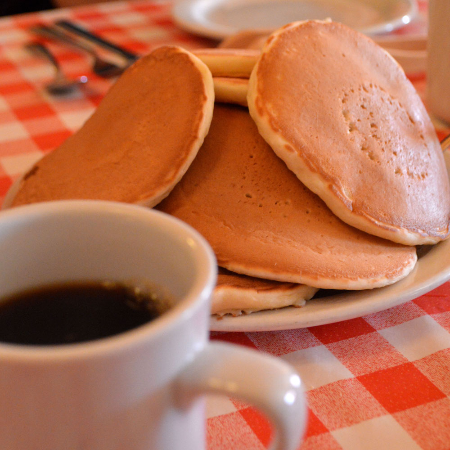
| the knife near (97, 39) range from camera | 87.7 cm. |
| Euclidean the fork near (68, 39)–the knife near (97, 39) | 4.4 cm. |
